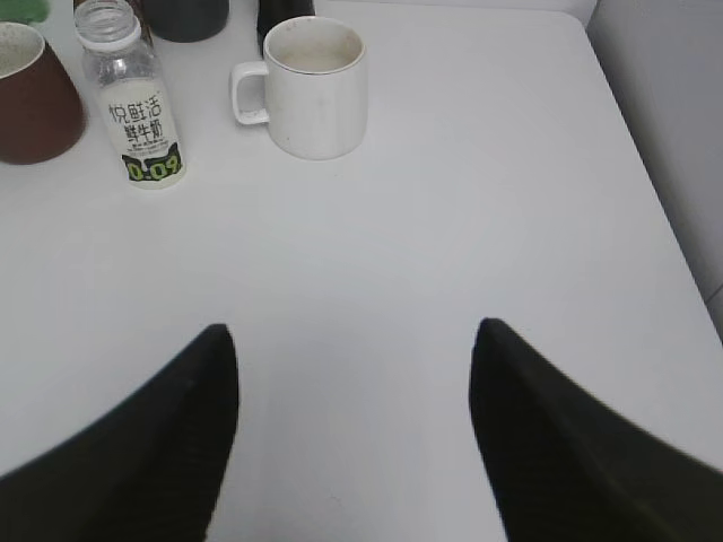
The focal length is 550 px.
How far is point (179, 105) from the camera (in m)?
0.507
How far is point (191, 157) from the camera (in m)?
0.467
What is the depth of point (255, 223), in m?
0.429
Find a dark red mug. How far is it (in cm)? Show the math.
Location: (41, 107)
Opposite edges: (42, 36), (42, 160)
Apparent size = 160 - 36 = 124 px
Physical size ≈ 9.6 cm
Distance = focal length * physical size / apparent size = 550 * 9.6 / 124 = 42.6 cm
